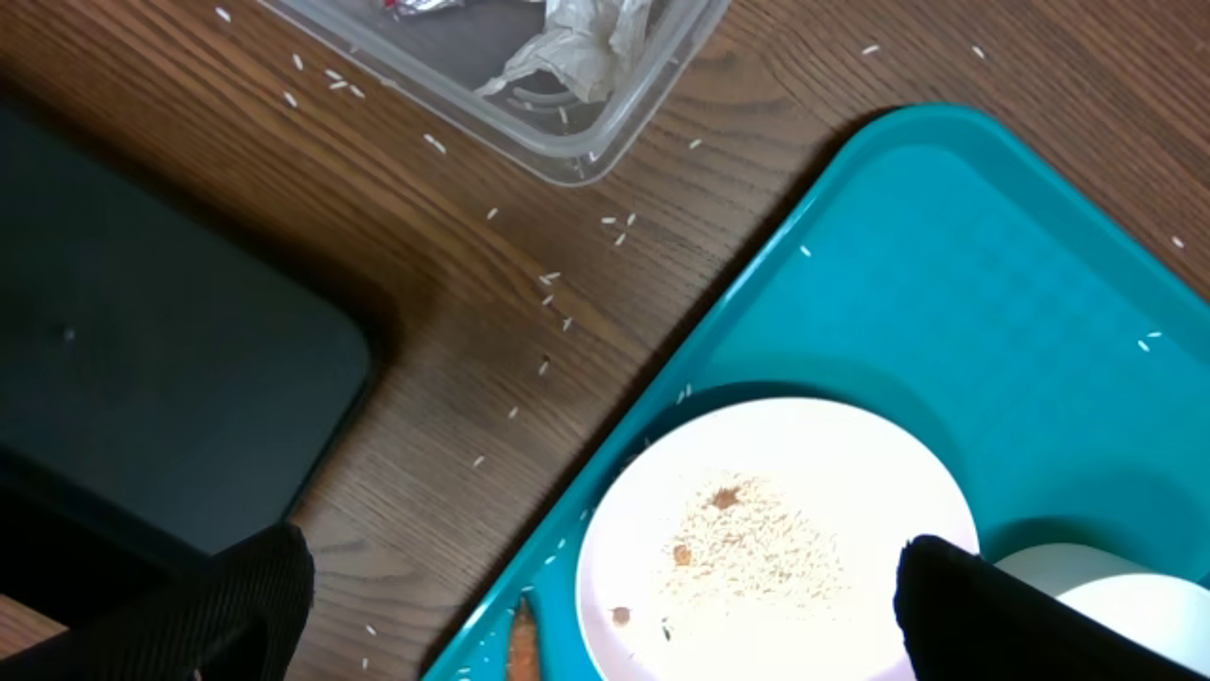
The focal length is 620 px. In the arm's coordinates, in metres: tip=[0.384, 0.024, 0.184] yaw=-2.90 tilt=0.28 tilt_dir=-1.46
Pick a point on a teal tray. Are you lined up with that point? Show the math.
Teal tray: pixel (968, 313)
Spot straight below the gripper: (590, 340)
Offset right in the image ≈ 0.173 m
Offset up in the image ≈ 0.015 m
Image right, in the arm's axes = (cos(yaw), sin(yaw)) = (cos(-2.90), sin(-2.90)) = (-0.971, -0.239)
Image up, in the arm's axes = (-sin(yaw), cos(yaw)) = (0.239, -0.971)
Move = offset right · image right + offset up · image up = 0.173 · (-0.971, -0.239) + 0.015 · (0.239, -0.971) = (-0.164, -0.056) m
Target = tip + move = (0.384, 0.024) + (-0.164, -0.056) = (0.220, -0.032) m
Distance to move = √((-0.164)² + (-0.056)²) = 0.173 m
Lined up (within 0.02 m)? 0.173 ≥ 0.02, so no
